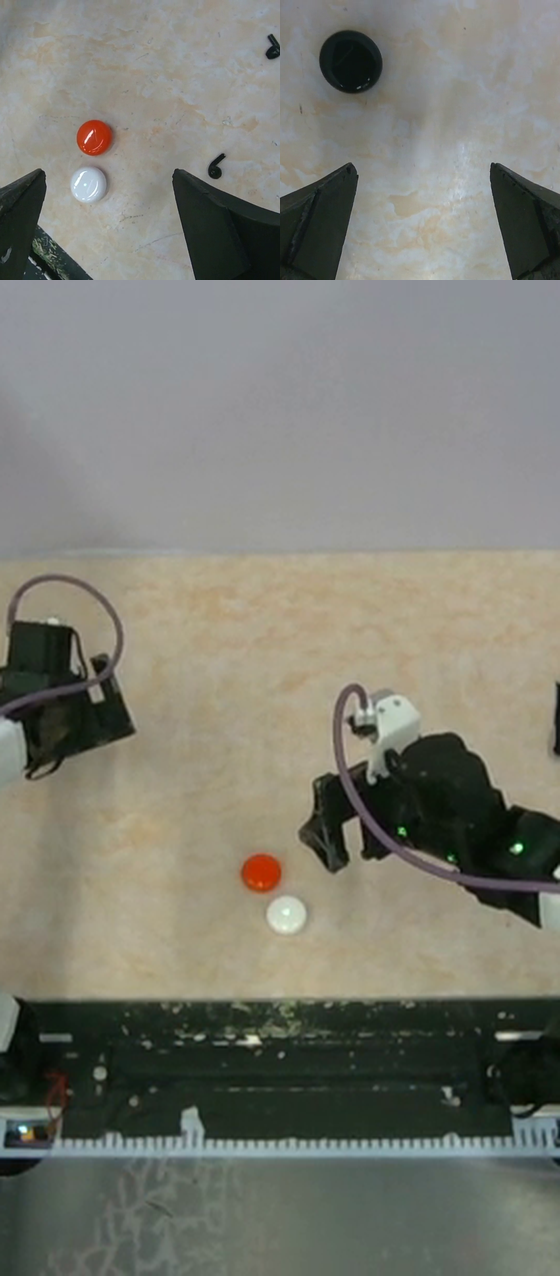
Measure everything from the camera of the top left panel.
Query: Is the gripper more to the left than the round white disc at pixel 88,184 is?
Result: No
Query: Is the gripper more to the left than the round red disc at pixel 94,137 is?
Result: No
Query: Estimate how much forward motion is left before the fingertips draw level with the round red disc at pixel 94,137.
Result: 11.8 cm or so.
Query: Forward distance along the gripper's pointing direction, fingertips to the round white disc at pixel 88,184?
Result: About 6.8 cm along the axis.
